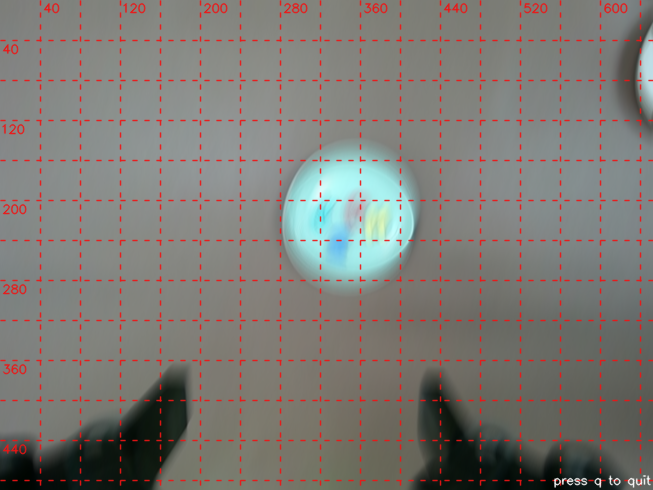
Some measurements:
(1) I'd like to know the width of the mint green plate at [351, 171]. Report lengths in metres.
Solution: 0.202
